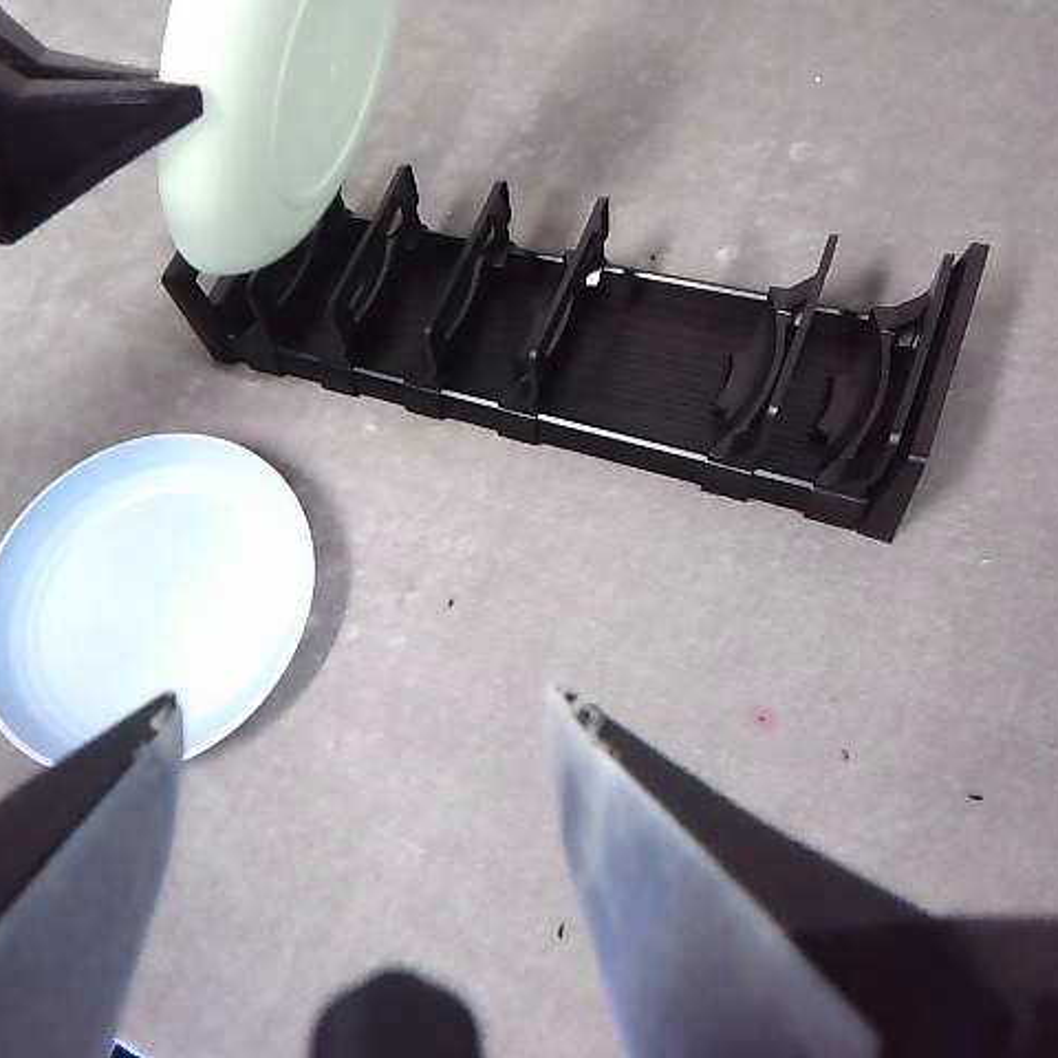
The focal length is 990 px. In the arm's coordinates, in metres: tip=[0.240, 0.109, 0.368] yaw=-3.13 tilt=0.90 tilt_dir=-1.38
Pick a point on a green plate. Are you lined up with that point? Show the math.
Green plate: pixel (270, 109)
Where the gripper would land, going straight down: (551, 971)
Offset right in the image ~ -0.070 m
Offset up in the image ~ 0.283 m
Image right, in the arm's axes = (cos(yaw), sin(yaw)) = (cos(-3.13), sin(-3.13)) = (-1.000, -0.012)
Image up, in the arm's axes = (-sin(yaw), cos(yaw)) = (0.012, -1.000)
Move = offset right * image right + offset up * image up = -0.070 * (-1.000, -0.012) + 0.283 * (0.012, -1.000) = (0.073, -0.282) m
New position = tip + move = (0.240, 0.109) + (0.073, -0.282) = (0.313, -0.173) m
Distance to move = sqrt(0.073**2 + (-0.282)**2) = 0.291 m
Lined up (within 0.02 m)? 0.291 >= 0.02, so no
